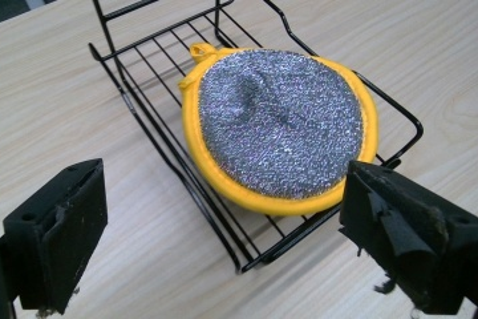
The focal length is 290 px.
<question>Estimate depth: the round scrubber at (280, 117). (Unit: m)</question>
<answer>0.173 m</answer>
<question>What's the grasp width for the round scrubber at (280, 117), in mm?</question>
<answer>116 mm</answer>
